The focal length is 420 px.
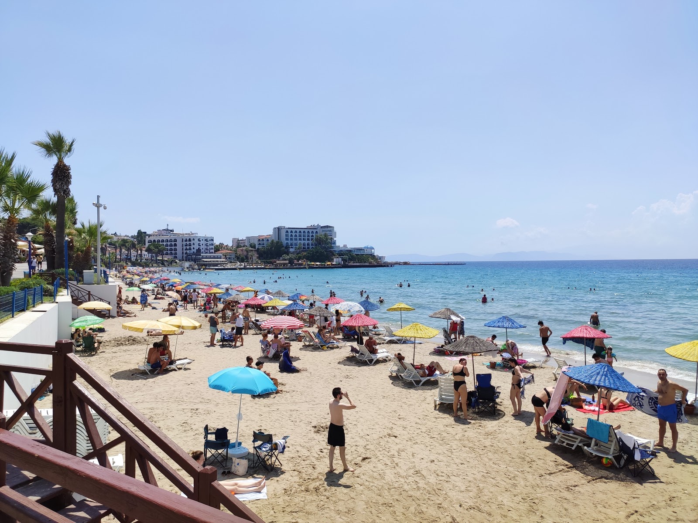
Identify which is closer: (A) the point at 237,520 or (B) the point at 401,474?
(A) the point at 237,520

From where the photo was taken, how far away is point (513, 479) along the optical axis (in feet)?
21.6

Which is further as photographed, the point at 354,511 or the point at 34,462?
the point at 354,511

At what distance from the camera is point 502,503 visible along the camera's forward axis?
594 cm

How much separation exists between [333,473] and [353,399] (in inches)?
151

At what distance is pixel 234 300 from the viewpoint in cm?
2708

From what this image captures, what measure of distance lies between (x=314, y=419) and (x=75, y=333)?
11.1 m

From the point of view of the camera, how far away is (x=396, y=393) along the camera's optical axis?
10977 mm

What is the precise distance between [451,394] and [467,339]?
164 centimetres

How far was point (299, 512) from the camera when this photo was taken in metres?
5.62

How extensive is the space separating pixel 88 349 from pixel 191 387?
590cm

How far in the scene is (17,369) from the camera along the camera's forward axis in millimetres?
2834

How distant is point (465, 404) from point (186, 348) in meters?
11.2

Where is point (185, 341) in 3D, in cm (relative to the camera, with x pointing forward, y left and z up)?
(1764, 683, -335)

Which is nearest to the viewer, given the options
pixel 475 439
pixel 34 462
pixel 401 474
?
pixel 34 462

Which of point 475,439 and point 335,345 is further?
point 335,345

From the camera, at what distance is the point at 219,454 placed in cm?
697

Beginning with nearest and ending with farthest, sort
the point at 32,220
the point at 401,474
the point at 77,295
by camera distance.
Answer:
the point at 401,474, the point at 77,295, the point at 32,220

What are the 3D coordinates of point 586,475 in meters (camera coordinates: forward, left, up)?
(6.73, -3.79, -3.41)

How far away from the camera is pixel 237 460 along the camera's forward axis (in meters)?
6.60

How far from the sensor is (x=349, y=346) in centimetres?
1744

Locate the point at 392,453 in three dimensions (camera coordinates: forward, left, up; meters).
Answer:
(7.43, -0.77, -3.38)

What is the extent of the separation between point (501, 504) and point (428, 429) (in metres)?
2.70
